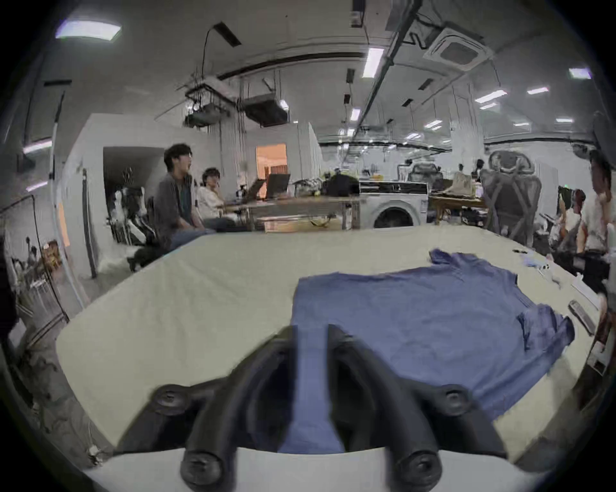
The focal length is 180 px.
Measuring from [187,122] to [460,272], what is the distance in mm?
6631

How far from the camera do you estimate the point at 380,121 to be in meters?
6.771

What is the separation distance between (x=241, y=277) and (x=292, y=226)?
4.199ft

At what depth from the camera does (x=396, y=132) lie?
6.856m

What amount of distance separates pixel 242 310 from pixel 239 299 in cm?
4.8

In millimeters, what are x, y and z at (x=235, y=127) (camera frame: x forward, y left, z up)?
(4928, 2396, 3956)

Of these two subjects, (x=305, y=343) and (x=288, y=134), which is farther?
(x=288, y=134)

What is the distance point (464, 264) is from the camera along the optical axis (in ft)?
1.434

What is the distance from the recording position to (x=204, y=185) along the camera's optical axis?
1733 mm

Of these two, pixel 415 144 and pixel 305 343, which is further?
pixel 415 144

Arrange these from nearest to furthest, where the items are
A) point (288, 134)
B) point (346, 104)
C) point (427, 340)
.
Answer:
point (427, 340), point (288, 134), point (346, 104)

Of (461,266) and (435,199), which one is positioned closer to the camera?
(461,266)

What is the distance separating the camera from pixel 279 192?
143.6cm

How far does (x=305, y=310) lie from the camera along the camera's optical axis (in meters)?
0.366

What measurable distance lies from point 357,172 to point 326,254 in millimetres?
7917

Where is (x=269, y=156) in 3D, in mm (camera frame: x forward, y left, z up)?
(5807, 1361, 3173)

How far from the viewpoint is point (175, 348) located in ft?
0.821

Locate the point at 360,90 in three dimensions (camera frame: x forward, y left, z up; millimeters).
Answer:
(5780, -2235, 6730)

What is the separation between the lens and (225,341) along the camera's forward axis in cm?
28.6

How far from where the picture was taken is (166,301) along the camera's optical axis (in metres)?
0.390

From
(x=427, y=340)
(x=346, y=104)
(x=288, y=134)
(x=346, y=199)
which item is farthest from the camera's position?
(x=346, y=104)

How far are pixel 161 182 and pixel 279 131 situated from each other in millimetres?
5583

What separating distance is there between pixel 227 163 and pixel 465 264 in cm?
641.1
